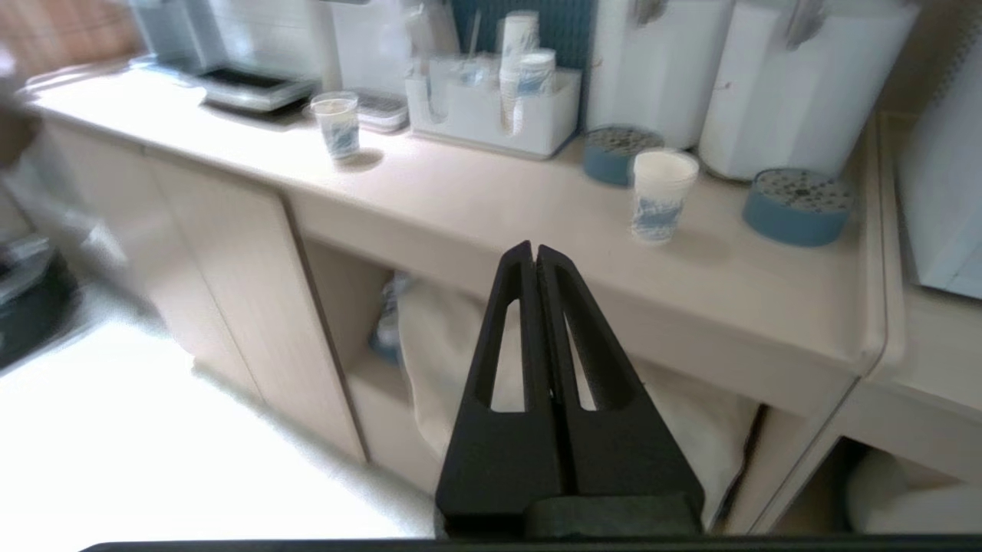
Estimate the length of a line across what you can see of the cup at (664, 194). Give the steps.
Physical size ≈ 11.5 cm
Edges: (663, 243), (666, 149)
Apparent size = √((666 - 663)² + (243 - 149)²) = 94 px
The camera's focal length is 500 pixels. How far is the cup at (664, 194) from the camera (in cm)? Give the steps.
Depth = focal length · physical size / apparent size = 500 · 11.5 / 94 = 61.2 cm
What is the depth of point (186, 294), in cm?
130.9
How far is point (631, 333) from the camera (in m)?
0.60
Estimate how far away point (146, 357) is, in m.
1.73
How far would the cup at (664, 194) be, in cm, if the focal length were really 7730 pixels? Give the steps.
Depth = focal length · physical size / apparent size = 7730 · 11.5 / 94 = 945.7 cm
